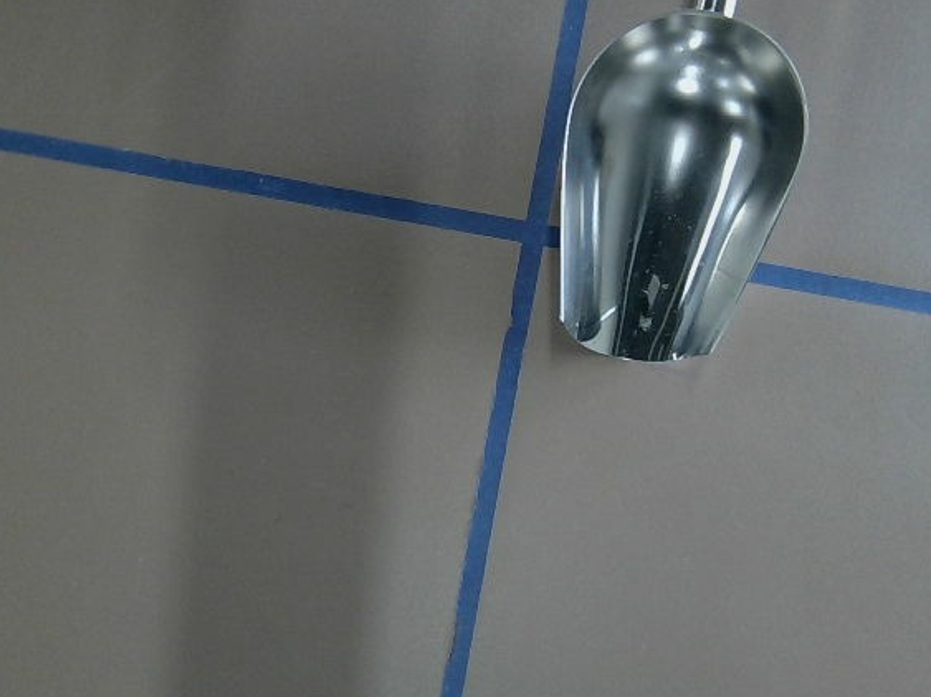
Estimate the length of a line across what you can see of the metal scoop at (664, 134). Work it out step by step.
True span ≈ 9.5 cm
Endpoints: (572, 104), (791, 177)
Span in pixels = √((791 - 572)² + (177 - 104)²) = 231 px
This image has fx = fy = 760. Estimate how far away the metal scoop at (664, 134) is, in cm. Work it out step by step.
Distance = focal length · true span / span in pixels = 760 · 9.5 / 231 = 31.3 cm
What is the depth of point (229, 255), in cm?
34.7
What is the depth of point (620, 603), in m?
0.356
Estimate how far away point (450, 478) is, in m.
0.353
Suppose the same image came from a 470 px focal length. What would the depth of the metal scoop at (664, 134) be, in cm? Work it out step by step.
Distance = focal length · true span / span in pixels = 470 · 9.5 / 231 = 19.3 cm
